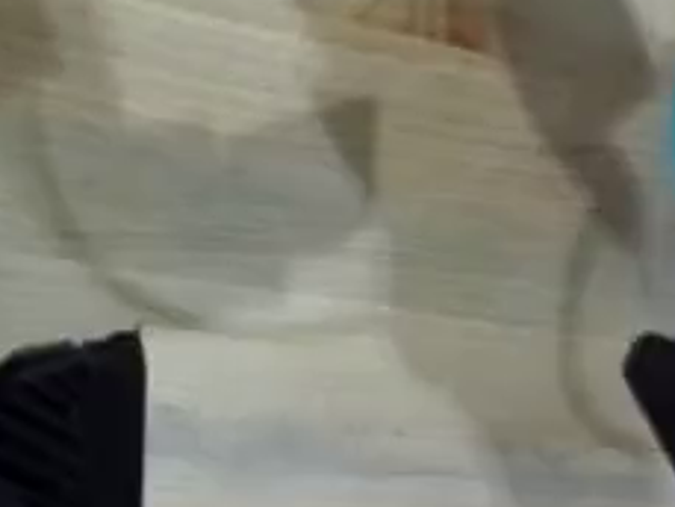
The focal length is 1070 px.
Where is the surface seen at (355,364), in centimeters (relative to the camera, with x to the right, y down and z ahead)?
(0.6, 4.0, 39.1)

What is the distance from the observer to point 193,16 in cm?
32.6

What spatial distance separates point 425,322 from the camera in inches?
15.73

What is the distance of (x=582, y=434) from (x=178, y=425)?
0.568ft

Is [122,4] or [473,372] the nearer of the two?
[122,4]

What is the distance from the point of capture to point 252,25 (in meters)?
0.336

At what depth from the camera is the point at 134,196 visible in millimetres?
334

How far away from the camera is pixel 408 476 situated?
41.7 cm

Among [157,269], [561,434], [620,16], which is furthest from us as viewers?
[561,434]

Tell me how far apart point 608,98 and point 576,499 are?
0.538 feet

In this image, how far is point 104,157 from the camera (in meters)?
0.326

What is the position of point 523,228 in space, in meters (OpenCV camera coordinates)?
(0.065, -0.009, 0.407)

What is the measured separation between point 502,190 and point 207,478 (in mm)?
146

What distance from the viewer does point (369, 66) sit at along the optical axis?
35.9 centimetres

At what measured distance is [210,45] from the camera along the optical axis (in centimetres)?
33.2

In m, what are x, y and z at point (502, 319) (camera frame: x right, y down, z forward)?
(0.060, 0.025, 0.415)

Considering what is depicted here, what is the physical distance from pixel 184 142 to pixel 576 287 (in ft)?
0.555

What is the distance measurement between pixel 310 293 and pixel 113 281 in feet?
0.234

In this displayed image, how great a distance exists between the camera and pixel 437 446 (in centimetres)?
41.9

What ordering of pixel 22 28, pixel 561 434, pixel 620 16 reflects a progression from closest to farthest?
pixel 22 28 < pixel 620 16 < pixel 561 434

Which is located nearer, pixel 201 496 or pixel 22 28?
pixel 22 28

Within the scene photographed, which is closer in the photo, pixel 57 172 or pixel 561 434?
pixel 57 172

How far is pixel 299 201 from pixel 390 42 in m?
0.059
